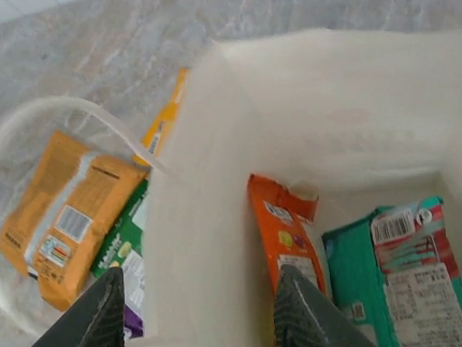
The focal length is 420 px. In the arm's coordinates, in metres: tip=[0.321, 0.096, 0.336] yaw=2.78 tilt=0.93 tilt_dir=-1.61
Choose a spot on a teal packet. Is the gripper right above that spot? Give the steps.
Teal packet: at (396, 285)
Going straight down, the gripper lands at: (344, 310)
Error right in the picture ≈ 0.045 m
Error up in the picture ≈ 0.015 m
Picture right, in the arm's axes = (cos(yaw), sin(yaw)) = (cos(2.78), sin(2.78)) = (-0.935, 0.354)
Picture up, in the arm's axes = (-sin(yaw), cos(yaw)) = (-0.354, -0.935)
Move = error right * picture right + error up * picture up = 0.045 * (-0.935, 0.354) + 0.015 * (-0.354, -0.935) = (-0.047, 0.002) m
Goal = tip + move = (0.321, 0.096) + (-0.047, 0.002) = (0.274, 0.098) m
Length of the move = sqrt((-0.047)^2 + 0.002^2) = 0.047 m
Lined up (within 0.02 m)? 0.047 >= 0.02, so no
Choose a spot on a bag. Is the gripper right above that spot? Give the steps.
Bag: at (375, 117)
Going straight down, the gripper lands at: (344, 310)
Error right in the picture ≈ 0.048 m
Error up in the picture ≈ 0.111 m
Picture right, in the arm's axes = (cos(yaw), sin(yaw)) = (cos(2.78), sin(2.78)) = (-0.935, 0.354)
Picture up, in the arm's axes = (-sin(yaw), cos(yaw)) = (-0.354, -0.935)
Move = error right * picture right + error up * picture up = 0.048 * (-0.935, 0.354) + 0.111 * (-0.354, -0.935) = (-0.084, -0.087) m
Goal = tip + move = (0.321, 0.096) + (-0.084, -0.087) = (0.237, 0.009) m
Length of the move = sqrt((-0.084)^2 + (-0.087)^2) = 0.121 m
Lined up (within 0.02 m)? 0.121 >= 0.02, so no
